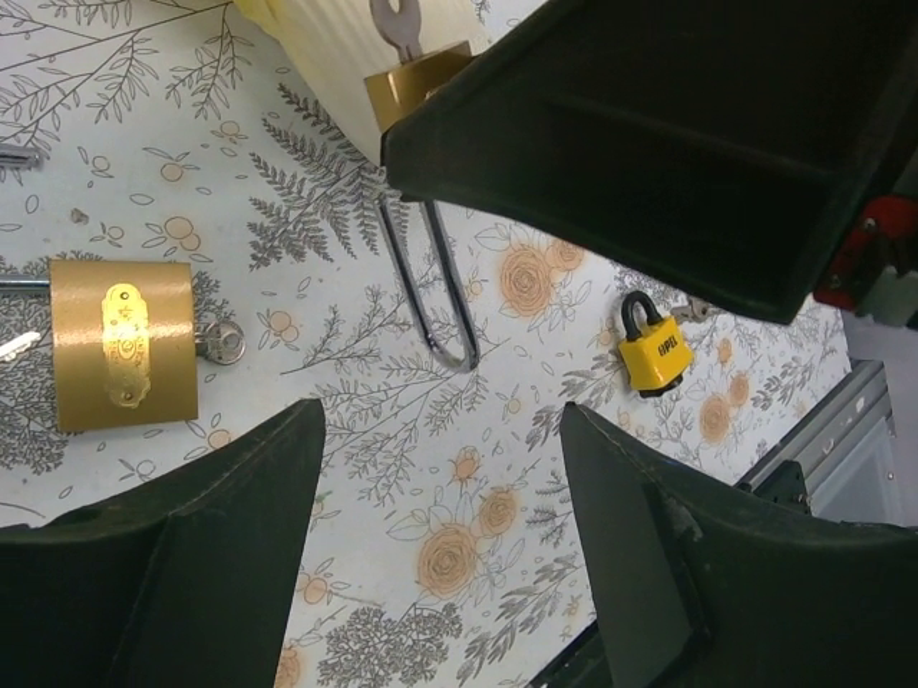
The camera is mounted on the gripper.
Question: How far should I advance the hand so its fingertips are level with the padlock at pixel (657, 357)? Measure in mm. No need to be exact.
Answer: About 152 millimeters

Question: Can you confirm the jaws are lined up with the thin key at pixel (399, 27) to within 50 millimeters?
Answer: No

Question: Is the padlock at pixel (657, 357) sitting left or right of the fingertips?
Answer: Right

Question: find the forward offset of the thin key at pixel (399, 27) from the fingertips along the gripper's axis
Measure in mm. No need to be exact.
Answer: About 43 millimeters

